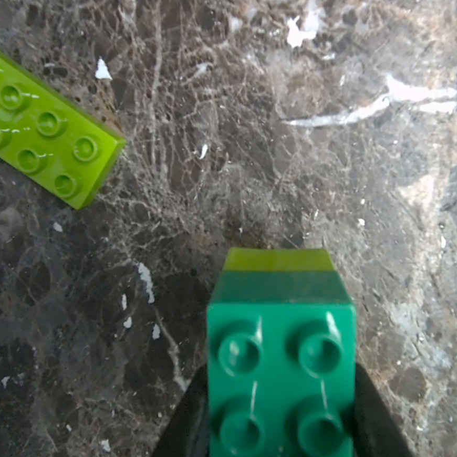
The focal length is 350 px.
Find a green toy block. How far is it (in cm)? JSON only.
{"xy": [281, 364], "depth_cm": 6.9}
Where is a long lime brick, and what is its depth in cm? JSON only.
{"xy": [31, 124], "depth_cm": 13.8}
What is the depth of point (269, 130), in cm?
14.8
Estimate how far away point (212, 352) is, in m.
0.07
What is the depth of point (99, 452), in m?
0.17
